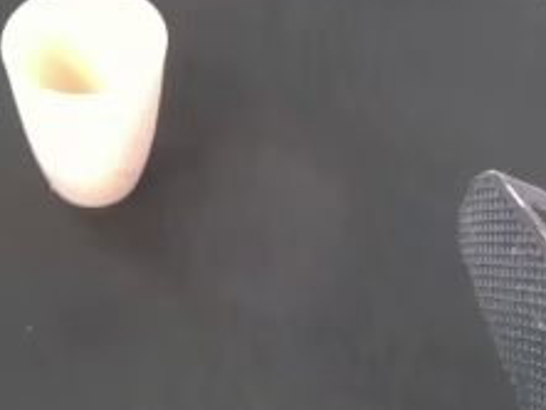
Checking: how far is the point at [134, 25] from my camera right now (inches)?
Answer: 16 inches
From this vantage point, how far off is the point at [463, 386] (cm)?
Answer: 40 centimeters
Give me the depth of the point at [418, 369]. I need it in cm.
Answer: 41 centimeters
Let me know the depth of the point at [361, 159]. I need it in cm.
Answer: 48 centimeters
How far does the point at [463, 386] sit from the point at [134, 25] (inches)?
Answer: 9 inches
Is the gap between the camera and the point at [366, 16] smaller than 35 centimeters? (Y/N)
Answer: N
